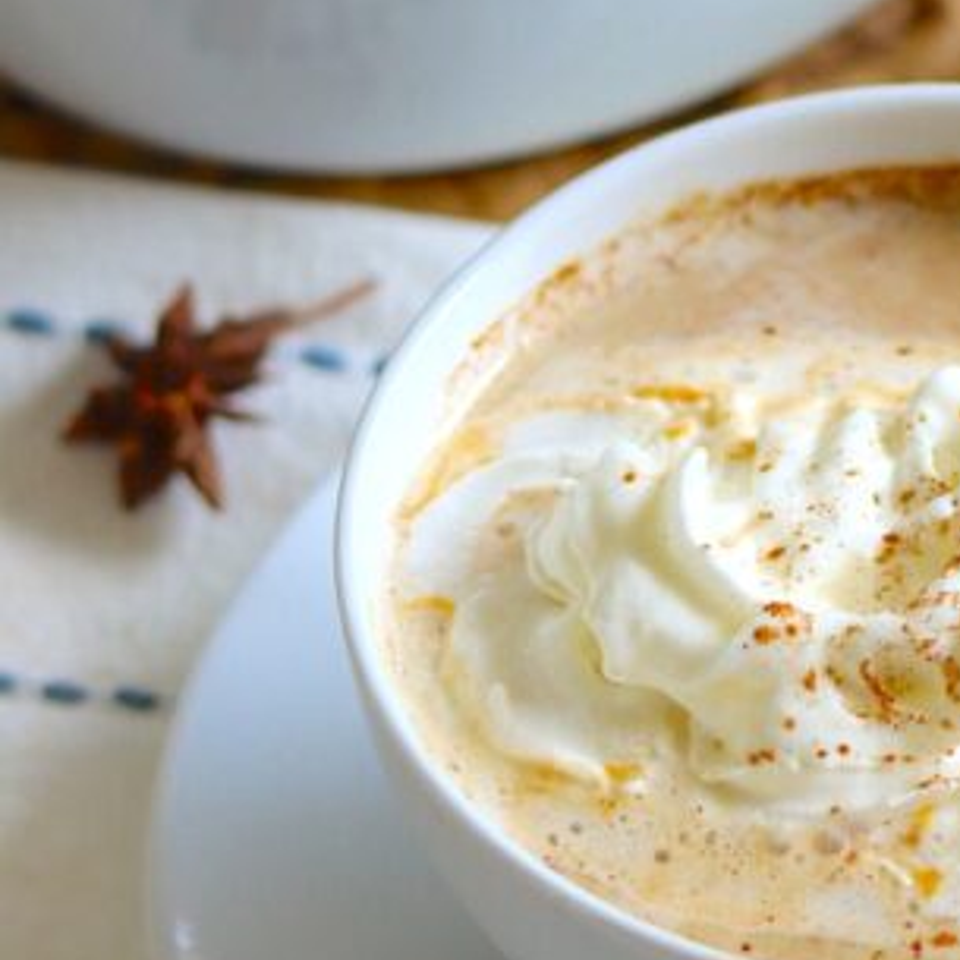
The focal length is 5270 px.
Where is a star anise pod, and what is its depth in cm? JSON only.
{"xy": [184, 391], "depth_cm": 56.6}
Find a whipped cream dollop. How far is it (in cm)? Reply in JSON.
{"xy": [794, 587], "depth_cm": 46.2}
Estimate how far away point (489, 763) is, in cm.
45.9
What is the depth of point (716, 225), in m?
0.506
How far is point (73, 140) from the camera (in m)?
0.617
